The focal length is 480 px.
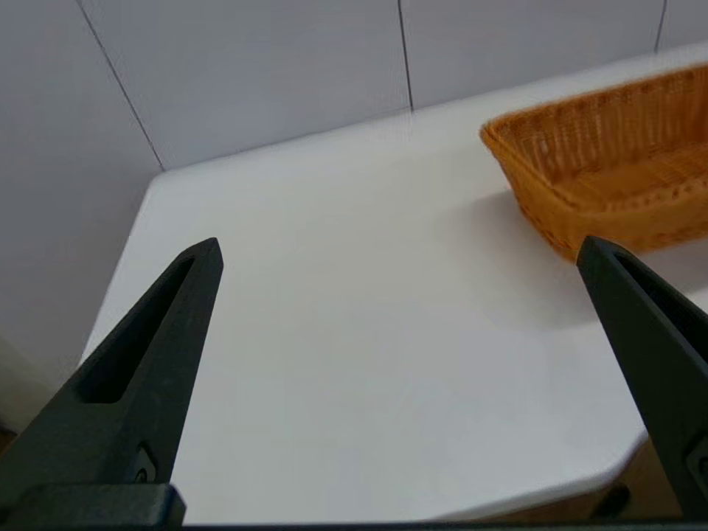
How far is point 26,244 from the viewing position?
75.6 centimetres

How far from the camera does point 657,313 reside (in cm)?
9.0

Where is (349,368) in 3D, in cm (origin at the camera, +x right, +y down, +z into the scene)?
(-0.3, 8.5, 39.0)

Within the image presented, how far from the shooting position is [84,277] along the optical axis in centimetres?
81.1

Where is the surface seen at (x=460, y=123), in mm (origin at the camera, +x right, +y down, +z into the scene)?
(152, -201, 672)

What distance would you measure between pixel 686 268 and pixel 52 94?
0.757 metres

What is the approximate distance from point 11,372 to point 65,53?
0.639 m

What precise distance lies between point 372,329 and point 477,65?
1.580ft

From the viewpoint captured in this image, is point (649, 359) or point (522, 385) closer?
point (649, 359)

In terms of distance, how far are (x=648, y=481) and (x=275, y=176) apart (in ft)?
1.732

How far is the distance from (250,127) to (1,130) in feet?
1.064

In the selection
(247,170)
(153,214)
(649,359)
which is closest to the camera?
(649,359)

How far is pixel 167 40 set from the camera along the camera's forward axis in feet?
2.020

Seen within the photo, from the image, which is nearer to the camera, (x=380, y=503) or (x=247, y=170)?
(x=380, y=503)

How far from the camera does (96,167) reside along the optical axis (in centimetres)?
70.2

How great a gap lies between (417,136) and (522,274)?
0.304 m

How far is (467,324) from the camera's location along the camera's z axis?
40.2 cm

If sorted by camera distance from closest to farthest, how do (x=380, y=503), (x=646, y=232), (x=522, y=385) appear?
(x=380, y=503), (x=522, y=385), (x=646, y=232)

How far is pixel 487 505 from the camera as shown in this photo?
0.960 feet

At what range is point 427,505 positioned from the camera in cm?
29.8

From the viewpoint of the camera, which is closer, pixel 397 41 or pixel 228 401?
pixel 228 401

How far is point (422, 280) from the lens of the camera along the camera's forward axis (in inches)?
17.70

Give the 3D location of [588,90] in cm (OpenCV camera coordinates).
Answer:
(34.3, -25.6, 68.3)
